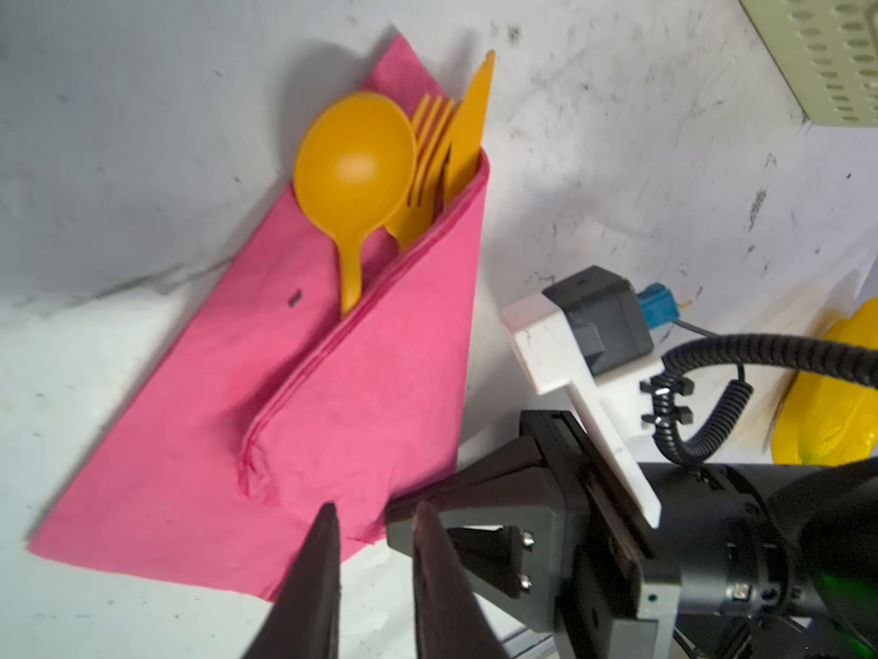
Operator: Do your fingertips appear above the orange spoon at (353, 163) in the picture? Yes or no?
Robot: no
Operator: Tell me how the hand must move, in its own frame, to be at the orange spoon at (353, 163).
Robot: left 7 millimeters; up 68 millimeters; forward 68 millimeters
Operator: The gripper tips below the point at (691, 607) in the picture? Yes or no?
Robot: no
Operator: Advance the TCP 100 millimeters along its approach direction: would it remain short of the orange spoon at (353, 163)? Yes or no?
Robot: no
